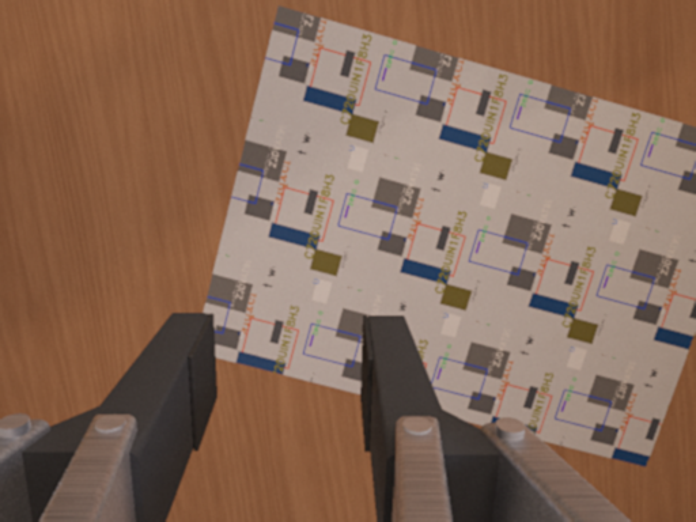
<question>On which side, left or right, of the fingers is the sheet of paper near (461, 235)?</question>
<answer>right</answer>
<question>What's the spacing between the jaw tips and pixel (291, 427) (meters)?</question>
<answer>approx. 0.247 m</answer>
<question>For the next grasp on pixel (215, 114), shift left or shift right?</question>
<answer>left</answer>
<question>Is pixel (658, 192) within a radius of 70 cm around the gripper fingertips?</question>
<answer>yep</answer>
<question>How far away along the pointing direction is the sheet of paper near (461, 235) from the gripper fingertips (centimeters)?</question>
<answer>approx. 21.6 cm</answer>
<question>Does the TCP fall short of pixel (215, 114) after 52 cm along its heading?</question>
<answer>nope</answer>
